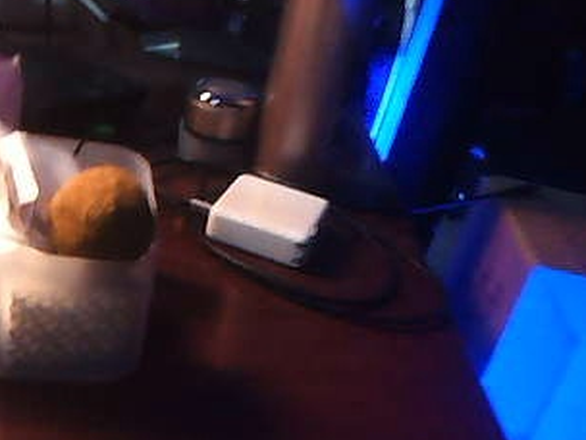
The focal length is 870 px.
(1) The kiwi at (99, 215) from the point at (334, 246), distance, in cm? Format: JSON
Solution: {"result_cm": 29}
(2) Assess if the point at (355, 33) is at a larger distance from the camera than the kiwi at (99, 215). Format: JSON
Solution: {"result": true}
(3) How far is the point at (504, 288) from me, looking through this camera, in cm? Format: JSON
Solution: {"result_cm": 74}
